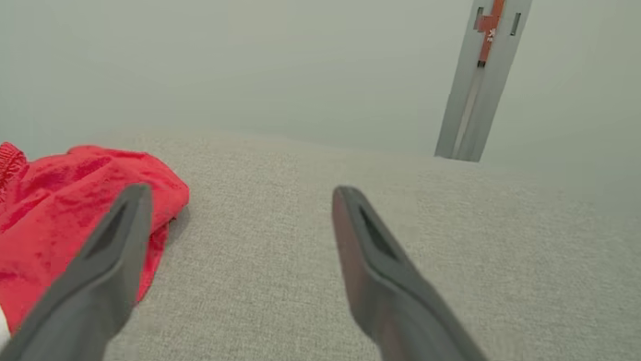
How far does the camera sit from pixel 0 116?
888 mm

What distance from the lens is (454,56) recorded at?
0.814 m

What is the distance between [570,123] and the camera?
0.845 m

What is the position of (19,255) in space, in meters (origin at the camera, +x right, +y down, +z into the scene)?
(-0.171, 0.043, 0.230)

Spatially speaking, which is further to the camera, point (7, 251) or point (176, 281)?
point (176, 281)

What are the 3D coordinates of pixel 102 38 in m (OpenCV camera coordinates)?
(-0.418, -0.279, 0.807)

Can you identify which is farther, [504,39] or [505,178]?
[504,39]

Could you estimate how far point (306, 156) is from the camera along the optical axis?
50.1 cm

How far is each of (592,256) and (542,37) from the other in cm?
50.5

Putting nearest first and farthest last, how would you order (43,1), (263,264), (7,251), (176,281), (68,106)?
(7,251) < (176,281) < (263,264) < (43,1) < (68,106)

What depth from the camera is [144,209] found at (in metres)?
0.092

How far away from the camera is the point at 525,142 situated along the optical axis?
864mm

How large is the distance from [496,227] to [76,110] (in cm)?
83.0

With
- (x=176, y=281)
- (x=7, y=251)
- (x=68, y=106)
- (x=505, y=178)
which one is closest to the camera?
(x=7, y=251)

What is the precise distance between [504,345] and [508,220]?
0.503 ft

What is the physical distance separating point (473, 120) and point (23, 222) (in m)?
0.763

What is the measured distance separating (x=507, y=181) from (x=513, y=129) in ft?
1.251

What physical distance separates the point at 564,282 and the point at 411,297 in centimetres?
31.7

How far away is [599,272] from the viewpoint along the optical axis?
0.371 metres

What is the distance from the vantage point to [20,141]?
2.989 feet

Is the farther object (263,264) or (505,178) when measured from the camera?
(505,178)

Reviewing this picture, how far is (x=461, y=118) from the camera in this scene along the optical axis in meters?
0.861

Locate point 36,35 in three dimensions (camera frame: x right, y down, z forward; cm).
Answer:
(-56.6, -29.5, 80.7)
